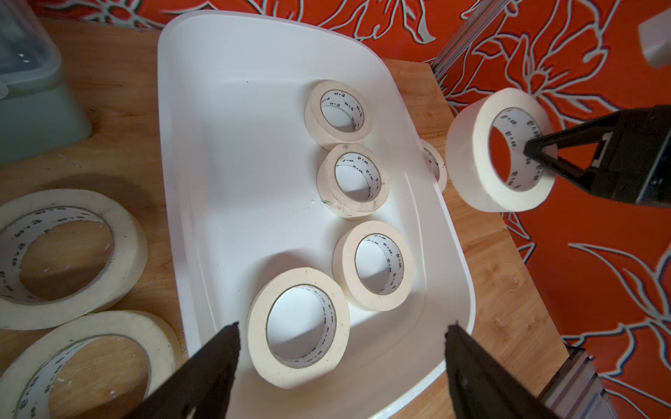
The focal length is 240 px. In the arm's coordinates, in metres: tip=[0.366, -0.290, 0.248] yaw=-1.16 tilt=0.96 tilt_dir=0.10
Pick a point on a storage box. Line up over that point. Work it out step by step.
Storage box: at (235, 162)
Going straight down, the gripper lands at: (268, 325)
Error right in the image ≈ -0.063 m
Error up in the image ≈ 0.193 m
Image right, in the arm's axes = (cos(yaw), sin(yaw)) = (cos(-1.16), sin(-1.16)) = (0.399, -0.917)
Image up, in the arm's axes = (-sin(yaw), cos(yaw)) = (0.917, 0.399)
Move = error right × image right + error up × image up = -0.063 × (0.399, -0.917) + 0.193 × (0.917, 0.399) = (0.152, 0.135) m
Target = tip + move = (0.366, -0.290) + (0.152, 0.135) = (0.518, -0.155) m
Distance to move = √(0.152² + 0.135²) = 0.203 m
Lined up to begin with (within 0.02 m)? 0.203 ≥ 0.02, so no
